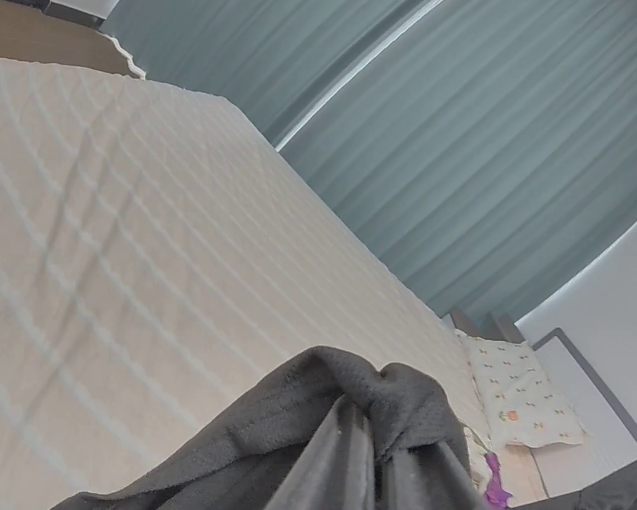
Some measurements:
- The spot at pixel <490, 357> and the spot at pixel <482, 327>: distance, in feet?
= 2
- How far off is the spot at pixel <565, 189> from whoever took this picture, in feet?
= 5
- Distance from camera: which is greater, the spot at pixel <538, 240> or the spot at pixel <522, 92>?
= spot at pixel <538, 240>
- For the spot at pixel <169, 310> and the spot at pixel <482, 327>, which is farther from the camera?
= spot at pixel <482, 327>
- Compare the depth of the spot at pixel <505, 237> and the spot at pixel <490, 357>. Which is farther?
= spot at pixel <505, 237>
